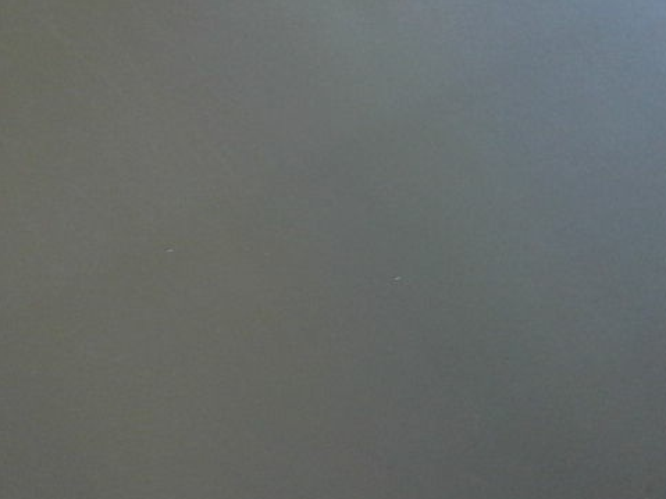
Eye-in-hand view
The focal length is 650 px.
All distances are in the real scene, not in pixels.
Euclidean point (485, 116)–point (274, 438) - 0.203 m.
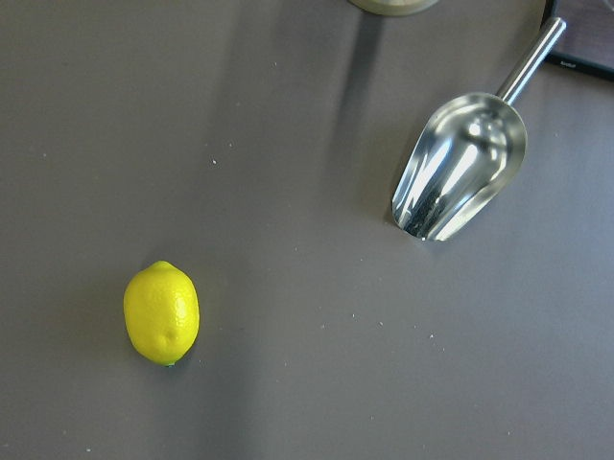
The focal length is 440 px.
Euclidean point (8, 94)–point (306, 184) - 0.303 m.
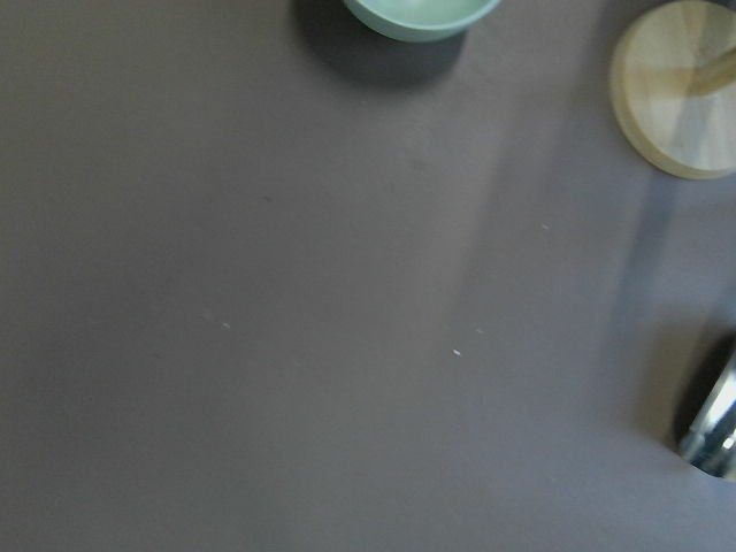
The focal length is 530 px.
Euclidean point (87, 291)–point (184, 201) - 0.088 m.
